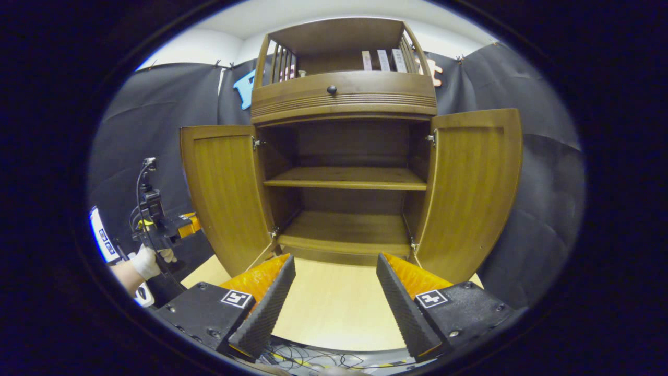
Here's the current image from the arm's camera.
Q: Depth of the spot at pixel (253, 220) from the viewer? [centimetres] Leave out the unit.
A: 51.4
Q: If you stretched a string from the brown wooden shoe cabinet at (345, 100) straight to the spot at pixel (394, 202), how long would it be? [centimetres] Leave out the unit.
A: 64.7
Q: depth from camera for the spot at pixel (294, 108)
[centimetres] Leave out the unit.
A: 42.3
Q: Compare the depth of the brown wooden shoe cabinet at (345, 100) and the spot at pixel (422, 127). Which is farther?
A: spot at pixel (422, 127)
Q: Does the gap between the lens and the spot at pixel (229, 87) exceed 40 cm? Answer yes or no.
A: yes
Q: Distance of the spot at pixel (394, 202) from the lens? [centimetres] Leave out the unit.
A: 85.1
